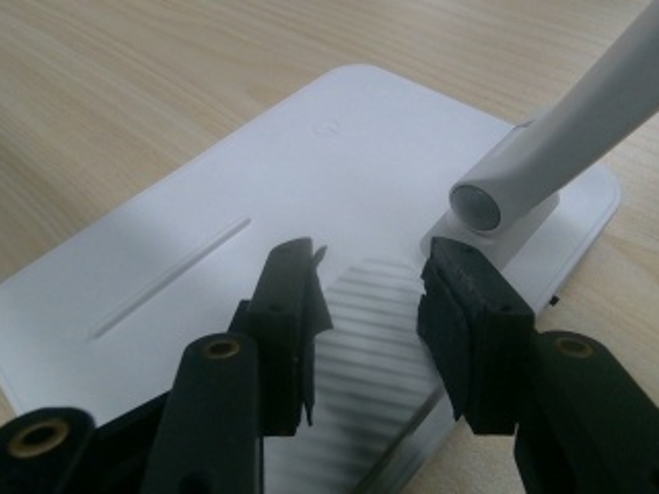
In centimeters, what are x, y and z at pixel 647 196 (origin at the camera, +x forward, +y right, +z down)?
(16.0, 11.5, -1.8)

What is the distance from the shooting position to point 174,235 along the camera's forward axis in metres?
0.14

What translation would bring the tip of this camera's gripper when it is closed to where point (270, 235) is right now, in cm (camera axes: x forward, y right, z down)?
(2.3, -2.7, -1.0)

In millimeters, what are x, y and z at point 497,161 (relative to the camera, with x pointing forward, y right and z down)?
(84, 31, -16)

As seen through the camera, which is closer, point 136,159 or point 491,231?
point 491,231

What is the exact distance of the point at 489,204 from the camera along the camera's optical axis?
8.6 centimetres

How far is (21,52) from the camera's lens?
0.772ft

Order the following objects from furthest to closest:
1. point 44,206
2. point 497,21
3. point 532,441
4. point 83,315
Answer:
point 497,21, point 44,206, point 83,315, point 532,441

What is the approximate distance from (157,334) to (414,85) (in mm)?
135

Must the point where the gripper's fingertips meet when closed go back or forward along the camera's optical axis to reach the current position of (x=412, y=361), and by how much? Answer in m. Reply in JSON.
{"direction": "back", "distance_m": 0.018}

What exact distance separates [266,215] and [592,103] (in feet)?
0.31

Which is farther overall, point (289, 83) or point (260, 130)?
point (289, 83)

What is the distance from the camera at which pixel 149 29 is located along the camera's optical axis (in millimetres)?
243

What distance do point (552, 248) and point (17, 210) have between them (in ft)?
0.62

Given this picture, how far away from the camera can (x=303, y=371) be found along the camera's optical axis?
0.07 metres

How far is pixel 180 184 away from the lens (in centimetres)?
16.3

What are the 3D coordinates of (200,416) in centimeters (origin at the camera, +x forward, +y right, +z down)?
(5.4, -1.6, 2.1)

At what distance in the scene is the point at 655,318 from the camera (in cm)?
13.2

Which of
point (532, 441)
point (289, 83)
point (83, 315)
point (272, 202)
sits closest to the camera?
point (532, 441)

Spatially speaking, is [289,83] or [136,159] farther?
[289,83]

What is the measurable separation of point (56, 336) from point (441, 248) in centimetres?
10.0

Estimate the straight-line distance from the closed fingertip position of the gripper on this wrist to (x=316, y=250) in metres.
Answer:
0.02

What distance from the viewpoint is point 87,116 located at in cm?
20.1

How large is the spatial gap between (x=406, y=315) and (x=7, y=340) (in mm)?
113

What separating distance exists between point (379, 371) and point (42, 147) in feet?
0.58

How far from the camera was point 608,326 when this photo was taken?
132 mm

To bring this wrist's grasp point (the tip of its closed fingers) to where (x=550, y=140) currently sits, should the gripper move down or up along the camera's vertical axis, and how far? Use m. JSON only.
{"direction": "up", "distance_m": 0.027}
